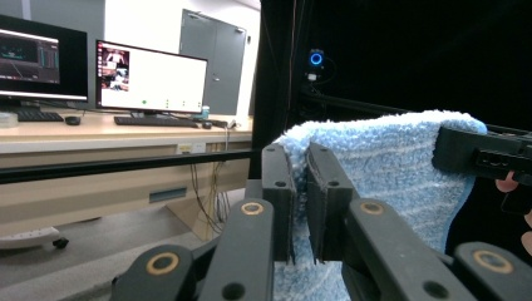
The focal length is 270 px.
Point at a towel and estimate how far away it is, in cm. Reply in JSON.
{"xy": [382, 147], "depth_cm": 14.7}
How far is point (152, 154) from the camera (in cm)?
134.3
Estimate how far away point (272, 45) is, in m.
1.316
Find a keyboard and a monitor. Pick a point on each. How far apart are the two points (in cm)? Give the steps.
Keyboard: at (121, 121), depth ~ 142.2 cm
Monitor: at (149, 80), depth ~ 158.7 cm
Offset in the image plane ~ 26.6 cm
Depth offset = 158.7 - 142.2 = 16.5 cm
Straight-line distance = sqrt(offset in the image plane**2 + depth offset**2) = sqrt(26.6**2 + 16.5**2) = 31.3 cm
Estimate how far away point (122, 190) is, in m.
1.341
